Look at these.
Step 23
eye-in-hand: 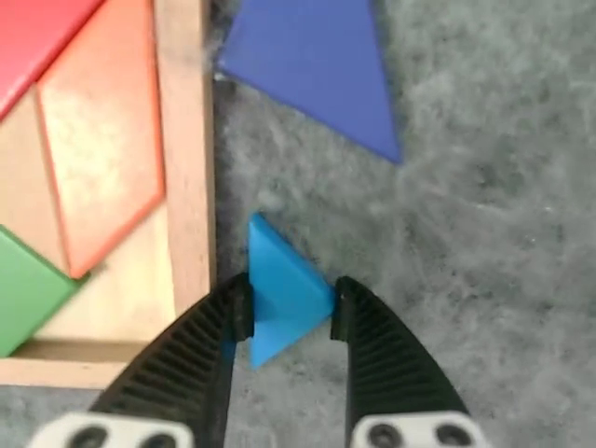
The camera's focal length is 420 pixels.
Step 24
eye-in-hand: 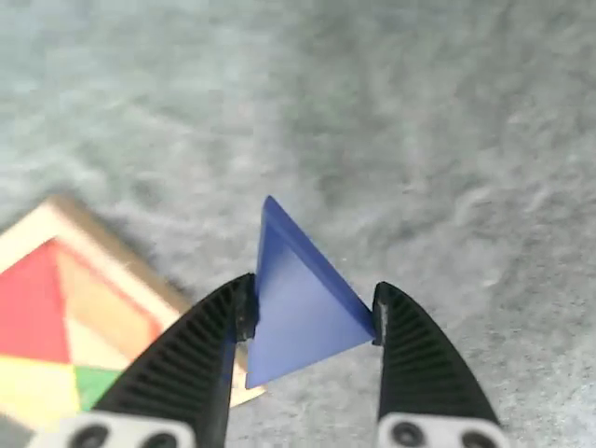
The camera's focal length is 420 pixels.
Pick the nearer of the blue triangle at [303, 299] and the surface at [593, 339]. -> The blue triangle at [303, 299]
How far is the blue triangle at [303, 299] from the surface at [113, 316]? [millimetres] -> 104 millimeters
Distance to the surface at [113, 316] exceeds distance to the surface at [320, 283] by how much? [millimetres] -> 67 millimeters
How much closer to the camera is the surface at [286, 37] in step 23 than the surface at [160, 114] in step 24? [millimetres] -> 34 millimeters
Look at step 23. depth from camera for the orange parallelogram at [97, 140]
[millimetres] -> 105 millimeters
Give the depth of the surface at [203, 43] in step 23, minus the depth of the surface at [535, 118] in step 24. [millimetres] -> -34 millimeters
